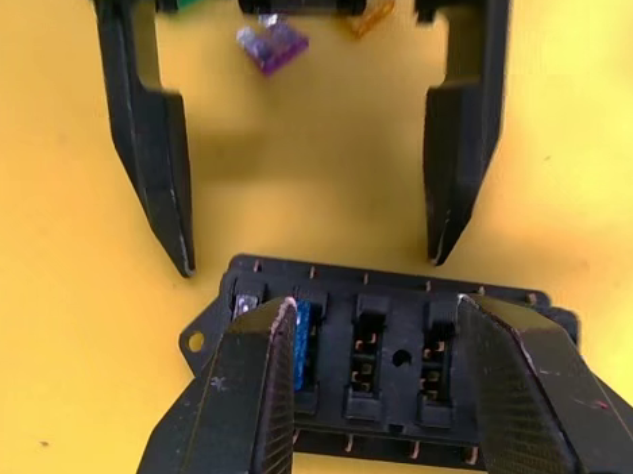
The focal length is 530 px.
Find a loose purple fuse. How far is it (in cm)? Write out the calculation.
Position in the image: (273, 46)
Edge pixels: (260, 24), (289, 62)
Span in the image = √((289 - 260)² + (62 - 24)²) = 48 px
Physical span ≈ 1.6 cm
Distance from the camera = focal length × physical span / span in the image = 530 × 1.6 / 48 = 17.7 cm
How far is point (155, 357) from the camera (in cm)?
15.0
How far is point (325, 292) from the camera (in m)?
0.136
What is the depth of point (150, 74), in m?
0.135
